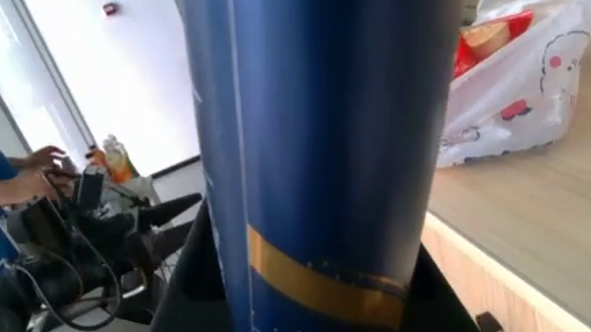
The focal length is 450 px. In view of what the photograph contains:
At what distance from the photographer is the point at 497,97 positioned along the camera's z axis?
0.454 metres

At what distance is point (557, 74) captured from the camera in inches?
17.57

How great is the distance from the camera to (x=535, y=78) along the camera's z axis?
0.447 m

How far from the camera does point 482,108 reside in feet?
1.502
